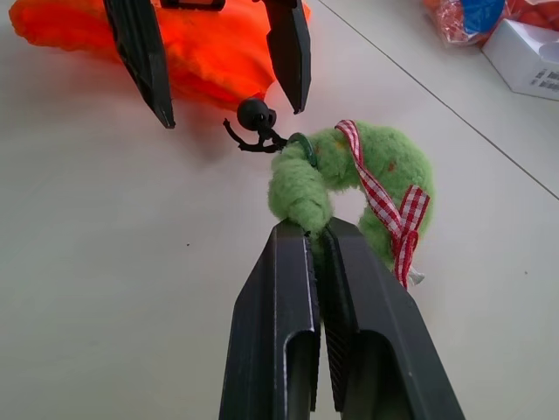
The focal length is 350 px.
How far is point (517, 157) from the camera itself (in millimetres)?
251

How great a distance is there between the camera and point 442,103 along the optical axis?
0.276 m

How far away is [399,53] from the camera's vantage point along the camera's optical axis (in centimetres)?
31.4

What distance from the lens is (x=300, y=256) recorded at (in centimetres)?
7.3

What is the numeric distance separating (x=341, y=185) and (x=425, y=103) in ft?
0.631

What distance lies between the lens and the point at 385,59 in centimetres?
30.2

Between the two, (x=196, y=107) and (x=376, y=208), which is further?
(x=196, y=107)

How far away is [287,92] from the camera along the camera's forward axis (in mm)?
187

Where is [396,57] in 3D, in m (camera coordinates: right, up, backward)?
(0.109, 0.137, -0.309)

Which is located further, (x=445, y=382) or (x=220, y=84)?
(x=220, y=84)

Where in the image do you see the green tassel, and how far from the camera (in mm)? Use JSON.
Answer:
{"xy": [349, 179], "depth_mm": 119}

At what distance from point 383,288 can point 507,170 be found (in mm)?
225

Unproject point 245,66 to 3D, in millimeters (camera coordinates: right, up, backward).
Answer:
(-17, 82, -197)

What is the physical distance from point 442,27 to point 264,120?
283 millimetres

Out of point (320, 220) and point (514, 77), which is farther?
point (514, 77)

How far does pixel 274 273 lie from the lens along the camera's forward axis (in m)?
0.068

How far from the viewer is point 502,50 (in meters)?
0.325

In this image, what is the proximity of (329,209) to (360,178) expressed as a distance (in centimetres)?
2.5
